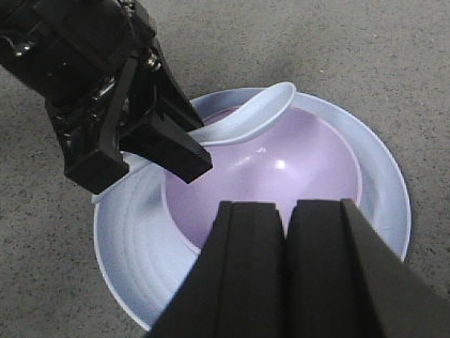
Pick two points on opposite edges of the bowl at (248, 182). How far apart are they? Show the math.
Real size ≈ 13.0 cm
Edges: (167, 212), (350, 146)
Size in pixels = √((350 − 167)² + (212 − 146)²) = 195 px
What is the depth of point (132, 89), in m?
0.294
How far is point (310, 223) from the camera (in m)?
0.105
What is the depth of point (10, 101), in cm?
48.6
